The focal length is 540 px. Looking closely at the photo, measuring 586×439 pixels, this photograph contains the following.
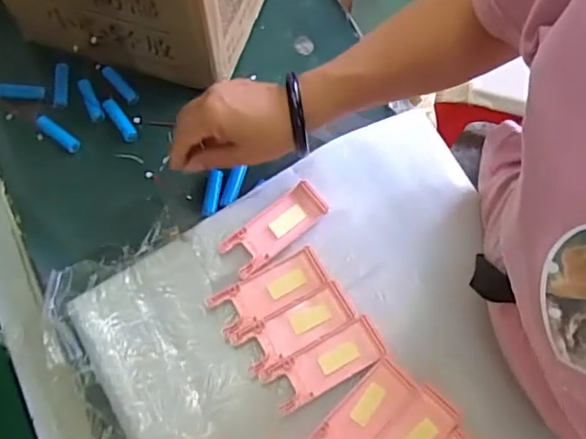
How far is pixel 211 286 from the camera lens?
0.470m

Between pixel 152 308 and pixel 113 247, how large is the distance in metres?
0.081

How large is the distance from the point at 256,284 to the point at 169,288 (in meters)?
0.075

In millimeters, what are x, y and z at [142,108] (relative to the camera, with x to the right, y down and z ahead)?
(-155, -115, 558)

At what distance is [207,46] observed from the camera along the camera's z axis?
1.654ft

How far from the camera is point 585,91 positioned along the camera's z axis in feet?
0.676

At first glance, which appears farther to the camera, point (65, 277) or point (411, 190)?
point (411, 190)

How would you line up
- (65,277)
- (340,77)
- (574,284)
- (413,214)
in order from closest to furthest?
1. (574,284)
2. (340,77)
3. (65,277)
4. (413,214)

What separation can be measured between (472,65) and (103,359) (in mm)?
372

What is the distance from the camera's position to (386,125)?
0.540m

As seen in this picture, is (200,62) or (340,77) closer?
(340,77)

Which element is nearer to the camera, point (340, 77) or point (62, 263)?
point (340, 77)

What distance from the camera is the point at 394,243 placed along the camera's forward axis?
0.507 meters

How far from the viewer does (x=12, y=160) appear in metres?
0.530

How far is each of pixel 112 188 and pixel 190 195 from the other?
0.078 metres

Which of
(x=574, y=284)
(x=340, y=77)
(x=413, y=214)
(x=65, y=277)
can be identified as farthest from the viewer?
(x=413, y=214)

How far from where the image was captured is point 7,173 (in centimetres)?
52.4

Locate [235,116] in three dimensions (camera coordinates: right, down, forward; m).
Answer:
(-0.045, -0.080, 0.423)

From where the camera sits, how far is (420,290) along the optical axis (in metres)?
0.487

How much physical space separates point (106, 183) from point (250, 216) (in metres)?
0.152

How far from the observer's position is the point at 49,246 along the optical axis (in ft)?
1.636

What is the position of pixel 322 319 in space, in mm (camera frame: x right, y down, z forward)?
(25, 86, 468)

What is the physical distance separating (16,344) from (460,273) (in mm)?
388
